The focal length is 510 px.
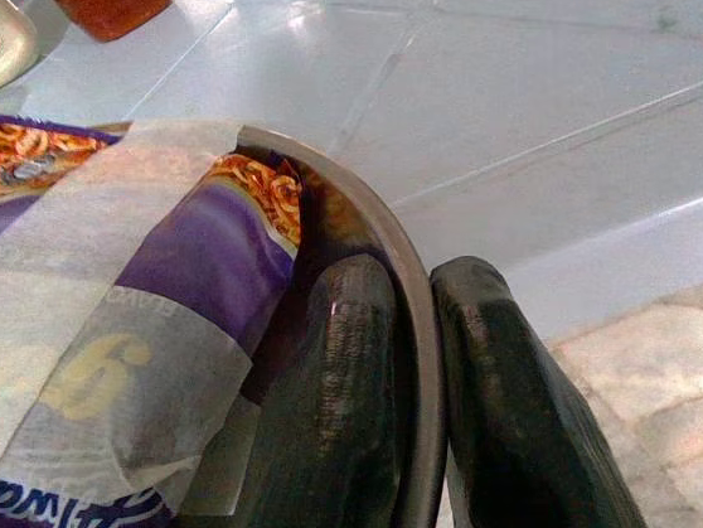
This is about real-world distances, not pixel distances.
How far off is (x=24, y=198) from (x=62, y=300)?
37mm

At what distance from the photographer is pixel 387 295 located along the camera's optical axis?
7.9 centimetres

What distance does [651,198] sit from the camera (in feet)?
0.410

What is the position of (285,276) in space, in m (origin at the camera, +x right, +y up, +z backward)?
(-0.015, -0.003, -0.120)

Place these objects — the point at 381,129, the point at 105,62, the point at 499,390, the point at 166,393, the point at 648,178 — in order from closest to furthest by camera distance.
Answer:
the point at 499,390 → the point at 166,393 → the point at 648,178 → the point at 381,129 → the point at 105,62

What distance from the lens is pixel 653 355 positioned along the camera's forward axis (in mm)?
785

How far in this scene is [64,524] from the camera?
3.19 inches

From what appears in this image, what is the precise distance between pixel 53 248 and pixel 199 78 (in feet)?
0.496

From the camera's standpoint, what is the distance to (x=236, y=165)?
12.9 cm

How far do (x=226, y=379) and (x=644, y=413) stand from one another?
31.72 inches

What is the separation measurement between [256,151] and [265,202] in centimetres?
2.0

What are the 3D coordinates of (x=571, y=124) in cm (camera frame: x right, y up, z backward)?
(6.5, 4.2, -14.9)

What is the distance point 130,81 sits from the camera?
0.250 metres

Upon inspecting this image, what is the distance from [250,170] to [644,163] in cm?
10.3

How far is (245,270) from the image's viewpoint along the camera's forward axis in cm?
11.4

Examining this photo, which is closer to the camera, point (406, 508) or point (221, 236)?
point (406, 508)

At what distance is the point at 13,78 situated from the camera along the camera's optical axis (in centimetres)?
28.4

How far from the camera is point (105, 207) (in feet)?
0.389

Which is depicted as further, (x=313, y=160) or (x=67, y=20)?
(x=67, y=20)

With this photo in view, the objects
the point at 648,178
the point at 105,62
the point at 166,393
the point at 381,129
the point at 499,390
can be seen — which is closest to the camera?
the point at 499,390

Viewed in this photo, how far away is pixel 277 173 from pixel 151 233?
0.036 metres

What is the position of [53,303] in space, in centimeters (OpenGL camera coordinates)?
(-5.7, -0.7, -10.0)
